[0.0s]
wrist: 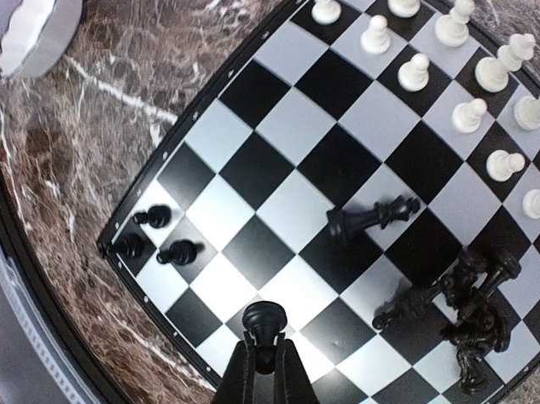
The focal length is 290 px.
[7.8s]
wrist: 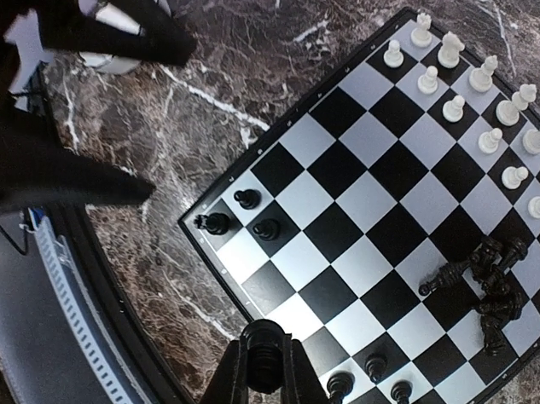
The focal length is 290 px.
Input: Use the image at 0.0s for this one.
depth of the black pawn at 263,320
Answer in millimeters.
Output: ~93 mm
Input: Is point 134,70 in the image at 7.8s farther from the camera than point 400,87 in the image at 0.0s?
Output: Yes
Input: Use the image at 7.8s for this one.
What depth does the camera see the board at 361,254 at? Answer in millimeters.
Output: ~192 mm
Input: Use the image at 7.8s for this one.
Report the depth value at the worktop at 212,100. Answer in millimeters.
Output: ~267 mm
